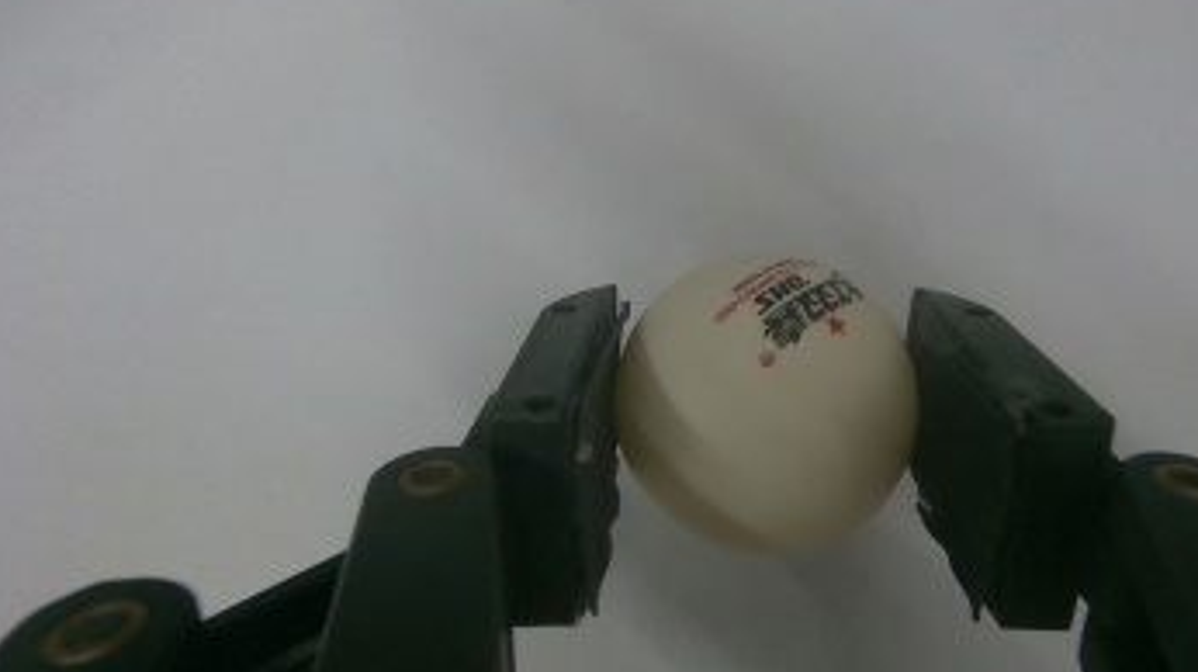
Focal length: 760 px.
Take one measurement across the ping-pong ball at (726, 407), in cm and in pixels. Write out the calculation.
Actual size: about 3.4 cm
Edges: (618, 407), (915, 407)
Size in the image = 915 - 618 = 297 px
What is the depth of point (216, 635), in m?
0.06
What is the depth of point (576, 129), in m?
0.16
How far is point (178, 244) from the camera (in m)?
0.15
